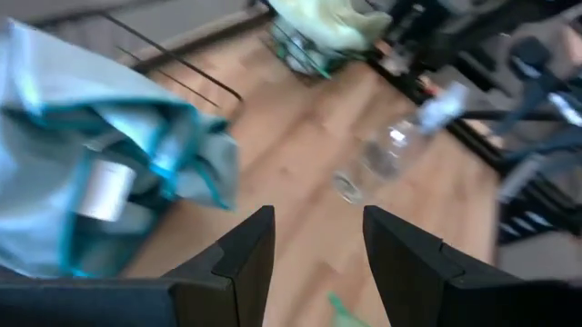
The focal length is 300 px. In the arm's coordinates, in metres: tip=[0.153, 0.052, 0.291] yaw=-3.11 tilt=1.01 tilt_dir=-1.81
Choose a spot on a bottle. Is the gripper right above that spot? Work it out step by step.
Bottle: at (395, 146)
Where the gripper would land: (201, 320)
Offset right in the picture ≈ 0.212 m
Offset up in the picture ≈ 0.217 m
Picture right, in the arm's axes = (cos(yaw), sin(yaw)) = (cos(-3.11), sin(-3.11)) = (-1.000, -0.032)
Picture up, in the arm's axes = (-sin(yaw), cos(yaw)) = (0.032, -1.000)
Move = offset right × picture right + offset up × picture up = 0.212 × (-1.000, -0.032) + 0.217 × (0.032, -1.000) = (-0.205, -0.224) m
Goal = tip + move = (0.153, 0.052) + (-0.205, -0.224) = (-0.052, -0.172) m
Length of the move = √((-0.205)² + (-0.224)²) = 0.304 m
Lined up (within 0.02 m)? 0.304 ≥ 0.02, so no
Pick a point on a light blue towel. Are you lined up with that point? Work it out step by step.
Light blue towel: at (75, 98)
Where the gripper would land: (201, 320)
Offset right in the picture ≈ -0.142 m
Offset up in the picture ≈ 0.121 m
Picture right, in the arm's axes = (cos(yaw), sin(yaw)) = (cos(-3.11), sin(-3.11)) = (-1.000, -0.032)
Picture up, in the arm's axes = (-sin(yaw), cos(yaw)) = (0.032, -1.000)
Move = offset right × picture right + offset up × picture up = -0.142 × (-1.000, -0.032) + 0.121 × (0.032, -1.000) = (0.146, -0.116) m
Goal = tip + move = (0.153, 0.052) + (0.146, -0.116) = (0.299, -0.064) m
Length of the move = √(0.146² + (-0.116)²) = 0.186 m
Lined up (within 0.02 m)? 0.186 ≥ 0.02, so no
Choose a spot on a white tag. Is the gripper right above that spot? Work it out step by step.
White tag: at (107, 190)
Where the gripper would land: (201, 320)
Offset right in the picture ≈ -0.113 m
Offset up in the picture ≈ 0.082 m
Picture right, in the arm's axes = (cos(yaw), sin(yaw)) = (cos(-3.11), sin(-3.11)) = (-1.000, -0.032)
Picture up, in the arm's axes = (-sin(yaw), cos(yaw)) = (0.032, -1.000)
Move = offset right × picture right + offset up × picture up = -0.113 × (-1.000, -0.032) + 0.082 × (0.032, -1.000) = (0.116, -0.078) m
Goal = tip + move = (0.153, 0.052) + (0.116, -0.078) = (0.269, -0.026) m
Length of the move = √(0.116² + (-0.078)²) = 0.140 m
Lined up (within 0.02 m)? 0.140 ≥ 0.02, so no
